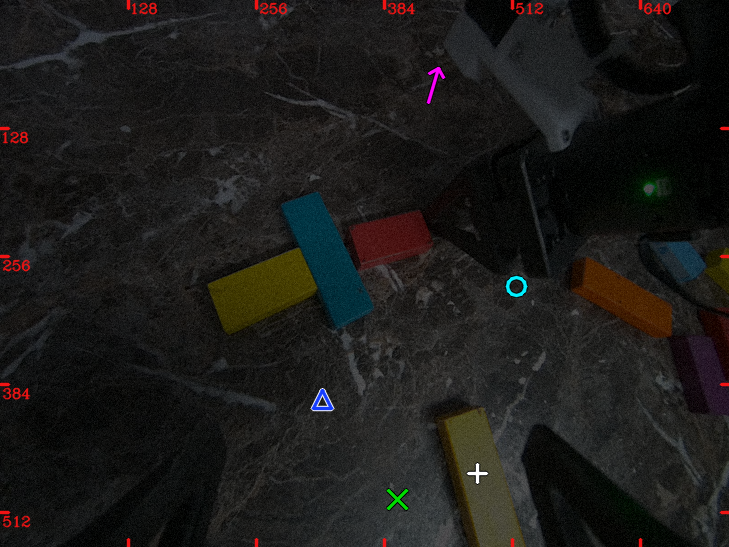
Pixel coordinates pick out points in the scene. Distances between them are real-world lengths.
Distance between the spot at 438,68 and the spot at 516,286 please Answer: Looks like 224 millimeters.
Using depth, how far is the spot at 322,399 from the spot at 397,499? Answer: Close to 71 millimeters.
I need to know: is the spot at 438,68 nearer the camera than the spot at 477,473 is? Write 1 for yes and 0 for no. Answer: 0
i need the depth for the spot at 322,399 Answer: It's roughly 196 millimeters from the lens.
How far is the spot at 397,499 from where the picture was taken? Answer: About 188 millimeters from the camera.
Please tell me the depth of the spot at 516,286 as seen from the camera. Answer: The spot at 516,286 sits about 254 millimeters away.
